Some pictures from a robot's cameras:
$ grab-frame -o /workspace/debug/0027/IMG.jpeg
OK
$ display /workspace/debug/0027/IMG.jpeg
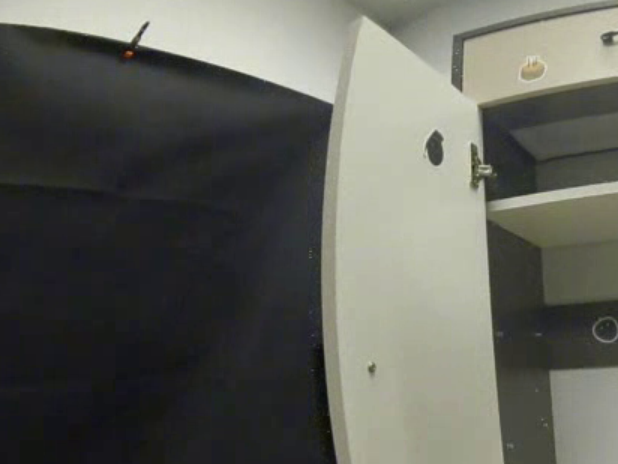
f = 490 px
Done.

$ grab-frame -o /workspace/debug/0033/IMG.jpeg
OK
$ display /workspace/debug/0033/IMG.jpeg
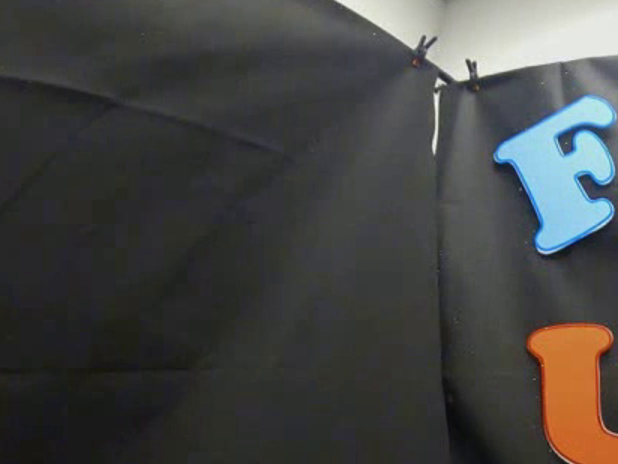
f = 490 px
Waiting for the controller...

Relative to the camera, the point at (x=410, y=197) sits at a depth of 96.8 cm.
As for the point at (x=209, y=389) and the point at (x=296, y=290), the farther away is the point at (x=296, y=290).
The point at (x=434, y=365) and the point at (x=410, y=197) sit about 38.6 cm from each other.
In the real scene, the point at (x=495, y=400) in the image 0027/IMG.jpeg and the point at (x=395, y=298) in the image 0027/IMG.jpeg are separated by 20.6 cm, point to point.
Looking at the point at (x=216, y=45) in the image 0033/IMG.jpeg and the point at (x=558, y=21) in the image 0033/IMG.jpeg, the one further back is the point at (x=558, y=21) in the image 0033/IMG.jpeg.
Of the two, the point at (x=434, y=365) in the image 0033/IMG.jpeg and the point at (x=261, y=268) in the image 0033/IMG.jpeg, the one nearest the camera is the point at (x=261, y=268) in the image 0033/IMG.jpeg.
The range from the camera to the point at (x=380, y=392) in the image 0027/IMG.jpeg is 33.4 cm.
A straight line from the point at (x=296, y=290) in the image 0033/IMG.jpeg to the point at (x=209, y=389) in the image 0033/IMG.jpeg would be 22.1 cm long.
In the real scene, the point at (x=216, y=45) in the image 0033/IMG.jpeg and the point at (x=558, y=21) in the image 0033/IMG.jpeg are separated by 136.1 cm, point to point.
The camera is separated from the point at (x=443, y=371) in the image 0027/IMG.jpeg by 40.0 cm.
